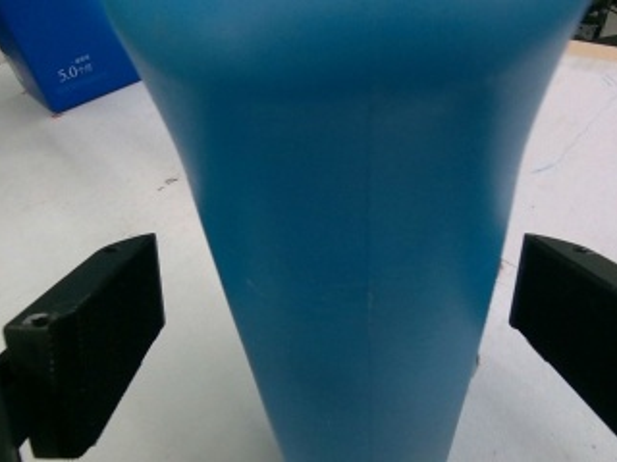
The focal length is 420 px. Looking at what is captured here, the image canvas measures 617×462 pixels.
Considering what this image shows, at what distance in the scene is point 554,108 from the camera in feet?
1.020

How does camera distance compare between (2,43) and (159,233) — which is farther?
(2,43)

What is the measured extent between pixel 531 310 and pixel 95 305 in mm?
90

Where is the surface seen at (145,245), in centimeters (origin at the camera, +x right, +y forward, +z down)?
(-3.6, 9.1, 0.3)

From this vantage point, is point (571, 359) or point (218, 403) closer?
point (571, 359)

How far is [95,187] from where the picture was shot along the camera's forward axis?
29.3cm

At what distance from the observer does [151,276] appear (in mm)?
93

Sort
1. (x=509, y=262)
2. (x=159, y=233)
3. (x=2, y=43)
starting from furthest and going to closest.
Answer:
(x=2, y=43) > (x=159, y=233) > (x=509, y=262)

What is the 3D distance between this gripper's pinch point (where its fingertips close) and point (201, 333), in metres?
0.108

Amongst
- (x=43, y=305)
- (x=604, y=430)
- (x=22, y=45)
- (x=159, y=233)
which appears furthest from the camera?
(x=22, y=45)

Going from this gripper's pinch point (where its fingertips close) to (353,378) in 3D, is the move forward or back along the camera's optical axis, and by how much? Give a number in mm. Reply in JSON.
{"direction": "back", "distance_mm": 49}

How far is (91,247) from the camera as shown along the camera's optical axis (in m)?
0.247

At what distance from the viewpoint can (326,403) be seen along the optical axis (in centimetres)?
6.9

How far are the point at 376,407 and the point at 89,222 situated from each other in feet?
0.819

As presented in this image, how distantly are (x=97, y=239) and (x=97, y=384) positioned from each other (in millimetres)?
204

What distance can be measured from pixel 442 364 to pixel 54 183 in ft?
1.043

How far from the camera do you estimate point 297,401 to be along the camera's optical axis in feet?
0.235

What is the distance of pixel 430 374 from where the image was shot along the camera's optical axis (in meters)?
0.066

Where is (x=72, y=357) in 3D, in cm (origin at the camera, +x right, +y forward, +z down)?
(-3.7, 6.4, 2.0)

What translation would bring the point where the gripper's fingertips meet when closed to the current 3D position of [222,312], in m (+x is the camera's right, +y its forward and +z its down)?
(-0.048, 0.091, 0.032)

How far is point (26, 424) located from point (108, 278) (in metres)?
0.026

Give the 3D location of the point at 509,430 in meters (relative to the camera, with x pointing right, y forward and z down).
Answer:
(0.073, 0.153, 0.073)

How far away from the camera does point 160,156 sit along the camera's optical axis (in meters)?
0.314

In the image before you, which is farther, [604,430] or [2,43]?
[2,43]

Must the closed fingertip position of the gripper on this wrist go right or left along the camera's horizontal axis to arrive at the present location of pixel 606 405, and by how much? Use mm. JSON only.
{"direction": "right", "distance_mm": 48}

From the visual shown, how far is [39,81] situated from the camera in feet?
1.200

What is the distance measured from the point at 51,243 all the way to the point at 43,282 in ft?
0.110
